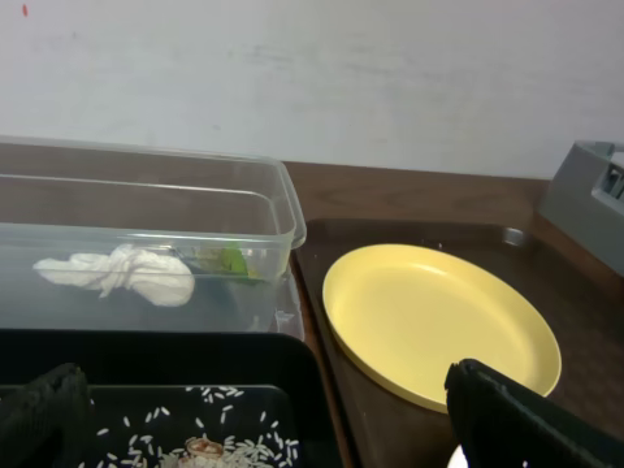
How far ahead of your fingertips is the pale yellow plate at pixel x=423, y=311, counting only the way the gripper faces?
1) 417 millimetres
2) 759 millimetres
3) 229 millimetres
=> 3
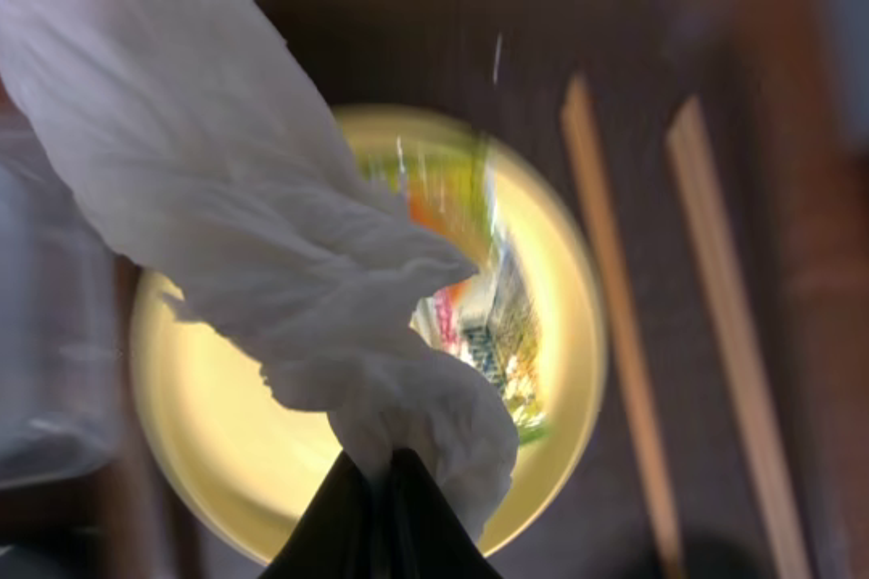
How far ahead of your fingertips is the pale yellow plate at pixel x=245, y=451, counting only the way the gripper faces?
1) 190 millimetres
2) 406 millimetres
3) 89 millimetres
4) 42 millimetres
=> 3
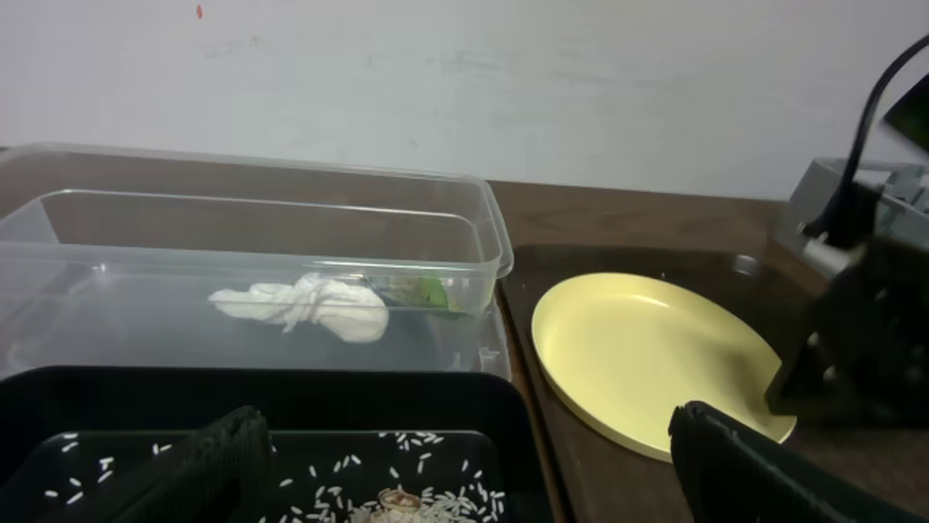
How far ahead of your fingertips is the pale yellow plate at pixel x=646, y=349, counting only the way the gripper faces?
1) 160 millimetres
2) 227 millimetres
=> 2
